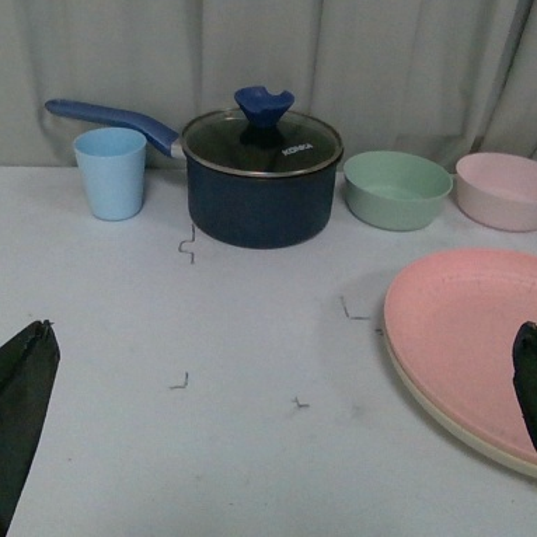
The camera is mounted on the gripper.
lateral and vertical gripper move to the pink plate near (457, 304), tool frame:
right by 196 millimeters and down by 245 millimeters
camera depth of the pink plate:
484 millimeters
